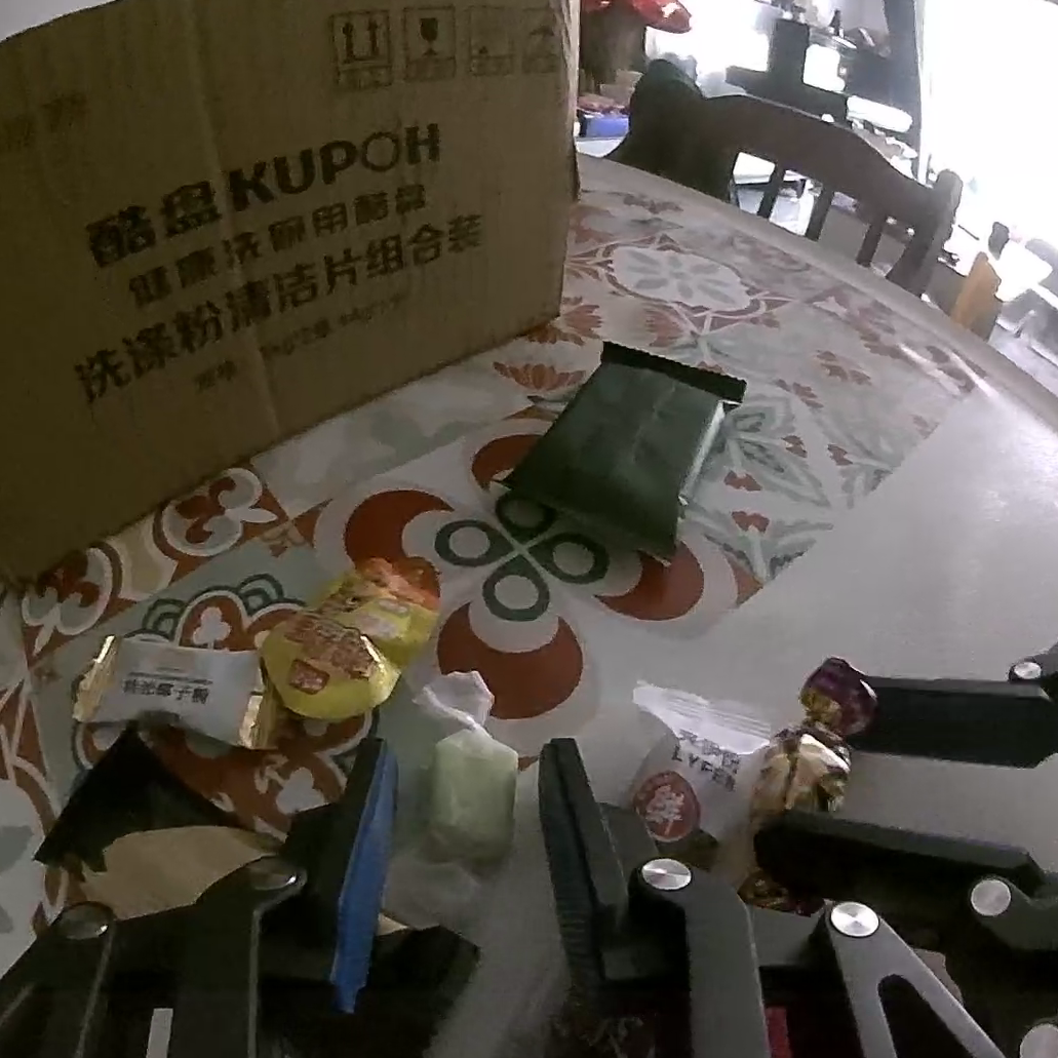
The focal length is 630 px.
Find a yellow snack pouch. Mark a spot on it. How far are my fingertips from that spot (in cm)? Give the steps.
Where the fingertips would meet: pixel (465, 761), depth ~ 13.1 cm
Yellow snack pouch: pixel (334, 661), depth ~ 12.7 cm
Forward = object depth - fingertip depth = 12.7 - 13.1 = -0.4 cm
Right of the fingertips ~ -2.7 cm
Down from the fingertips ~ -2.2 cm
Straight-line distance = sqrt(forward**2 + right**2 + down**2) = sqrt((-0.4)**2 + (-2.7)**2 + (-2.2)**2) = 3.5 cm
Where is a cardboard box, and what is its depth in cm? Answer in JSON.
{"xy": [174, 226], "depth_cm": 12.3}
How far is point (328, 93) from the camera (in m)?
0.120
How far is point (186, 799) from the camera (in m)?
0.119
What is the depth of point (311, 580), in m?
0.163
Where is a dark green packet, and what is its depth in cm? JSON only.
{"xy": [619, 462], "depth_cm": 17.1}
